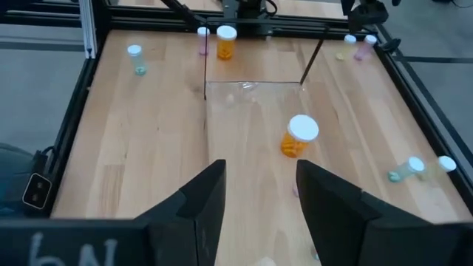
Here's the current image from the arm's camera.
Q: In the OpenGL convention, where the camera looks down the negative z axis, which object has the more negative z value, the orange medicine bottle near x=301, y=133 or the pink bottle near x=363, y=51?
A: the pink bottle
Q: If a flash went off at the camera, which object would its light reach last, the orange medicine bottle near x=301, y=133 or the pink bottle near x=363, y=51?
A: the pink bottle
